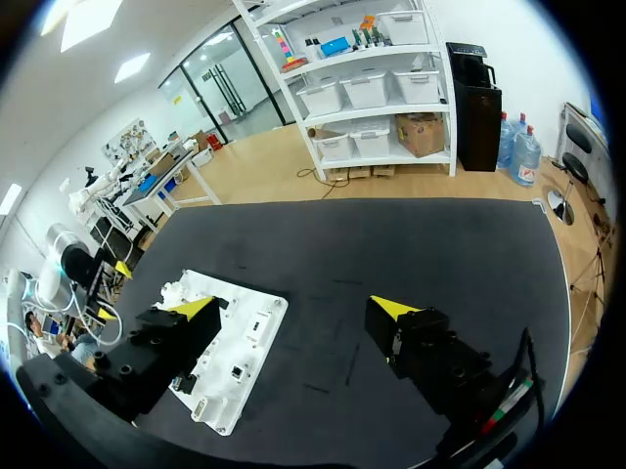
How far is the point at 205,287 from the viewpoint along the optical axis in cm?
38.6

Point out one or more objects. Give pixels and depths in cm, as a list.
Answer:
- board (230, 392): 21.9 cm

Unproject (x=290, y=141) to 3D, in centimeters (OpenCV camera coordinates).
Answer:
(-15.4, -112.2, 248.0)

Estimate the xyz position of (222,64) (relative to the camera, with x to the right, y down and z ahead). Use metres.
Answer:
(-1.254, -2.593, 2.317)

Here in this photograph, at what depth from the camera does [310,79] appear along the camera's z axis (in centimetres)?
144.0

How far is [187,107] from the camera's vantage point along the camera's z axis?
3059 millimetres

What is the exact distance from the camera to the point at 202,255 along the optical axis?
469 mm

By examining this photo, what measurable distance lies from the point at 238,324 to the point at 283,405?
15.2 cm

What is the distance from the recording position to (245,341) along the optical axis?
0.901 feet

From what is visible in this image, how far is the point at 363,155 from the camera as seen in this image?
142.9 cm

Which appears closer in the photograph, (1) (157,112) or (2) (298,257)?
(2) (298,257)

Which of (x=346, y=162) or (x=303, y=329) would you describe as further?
(x=346, y=162)

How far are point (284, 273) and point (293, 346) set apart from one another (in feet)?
0.424

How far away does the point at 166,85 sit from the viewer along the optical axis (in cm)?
267.7

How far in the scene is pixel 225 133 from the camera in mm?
3401

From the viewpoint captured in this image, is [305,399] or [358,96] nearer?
[305,399]

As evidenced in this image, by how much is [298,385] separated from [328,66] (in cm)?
190.1

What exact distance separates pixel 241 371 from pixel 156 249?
1.926 ft
